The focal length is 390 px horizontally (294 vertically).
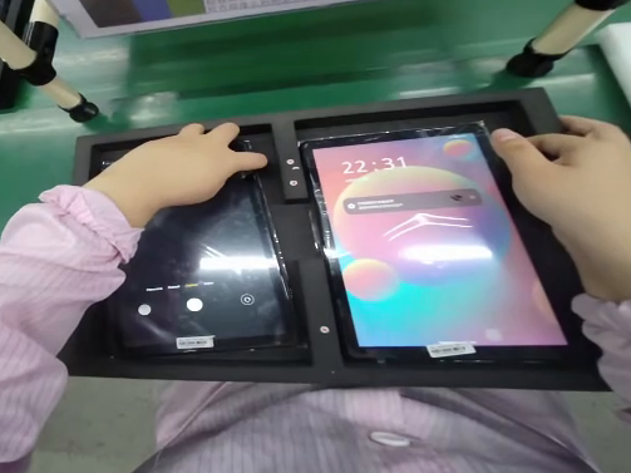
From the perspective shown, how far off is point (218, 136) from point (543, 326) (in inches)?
11.94

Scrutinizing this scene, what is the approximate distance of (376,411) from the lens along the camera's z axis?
0.33 metres

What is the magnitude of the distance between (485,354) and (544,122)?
9.82 inches

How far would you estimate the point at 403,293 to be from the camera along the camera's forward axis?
0.36m

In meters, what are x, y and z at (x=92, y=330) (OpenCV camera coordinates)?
(-0.199, 0.116, 0.343)

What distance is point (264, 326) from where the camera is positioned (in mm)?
349

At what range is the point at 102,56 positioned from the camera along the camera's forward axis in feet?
1.39

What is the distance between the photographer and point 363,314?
360mm

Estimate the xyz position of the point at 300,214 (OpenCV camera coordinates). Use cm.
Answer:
(-1.5, -2.8, 37.1)

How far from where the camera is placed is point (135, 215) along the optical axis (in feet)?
0.80

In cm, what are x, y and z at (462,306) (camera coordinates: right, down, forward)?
(10.2, 6.4, 37.0)

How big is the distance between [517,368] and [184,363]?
24.2 centimetres

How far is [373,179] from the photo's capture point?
375 millimetres

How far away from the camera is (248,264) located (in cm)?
35.3

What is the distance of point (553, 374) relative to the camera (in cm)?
38.0
